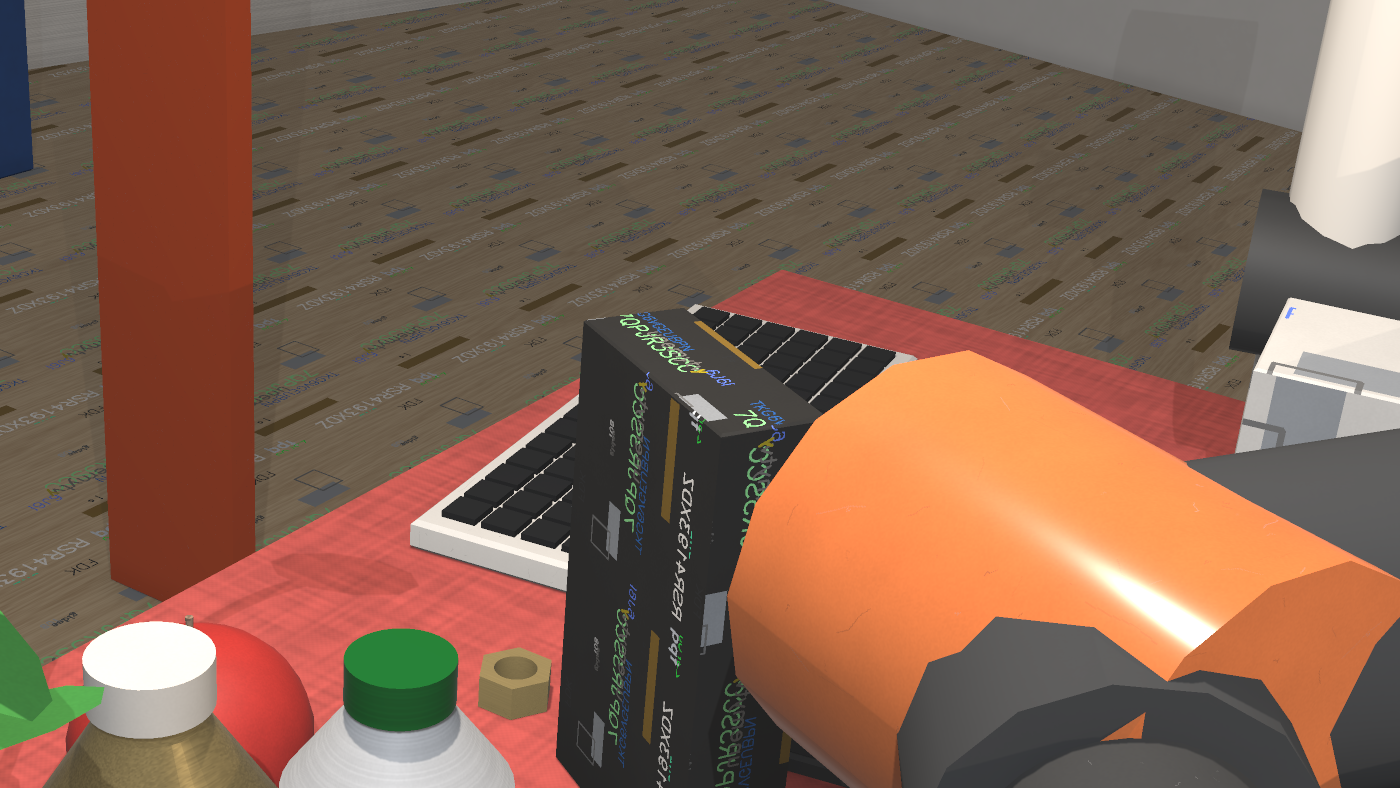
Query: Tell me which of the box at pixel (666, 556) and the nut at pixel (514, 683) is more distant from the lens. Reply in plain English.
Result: Comparing the box at pixel (666, 556) with the nut at pixel (514, 683), the object at greater depth is the nut.
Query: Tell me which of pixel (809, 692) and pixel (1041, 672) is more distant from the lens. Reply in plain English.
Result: Comparing pixel (809, 692) with pixel (1041, 672), the object at greater depth is pixel (809, 692).
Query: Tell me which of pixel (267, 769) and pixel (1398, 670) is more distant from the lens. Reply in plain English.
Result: Comparing pixel (267, 769) with pixel (1398, 670), the object at greater depth is pixel (267, 769).
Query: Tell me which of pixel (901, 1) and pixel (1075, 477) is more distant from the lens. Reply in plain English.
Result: Comparing pixel (901, 1) with pixel (1075, 477), the object at greater depth is pixel (901, 1).
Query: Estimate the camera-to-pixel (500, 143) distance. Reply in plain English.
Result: The distance between the lens and pixel (500, 143) is 3.741 metres.
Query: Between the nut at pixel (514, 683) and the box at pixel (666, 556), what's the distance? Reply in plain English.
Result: The nut at pixel (514, 683) and the box at pixel (666, 556) are 0.143 metres apart.
